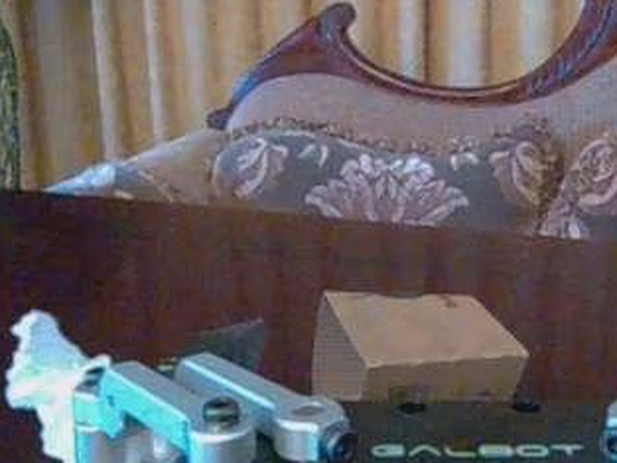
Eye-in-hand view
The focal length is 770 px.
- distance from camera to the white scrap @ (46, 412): 0.29 m
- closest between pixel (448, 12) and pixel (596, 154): Pixel (596, 154)
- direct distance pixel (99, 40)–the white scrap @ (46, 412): 2.45 m
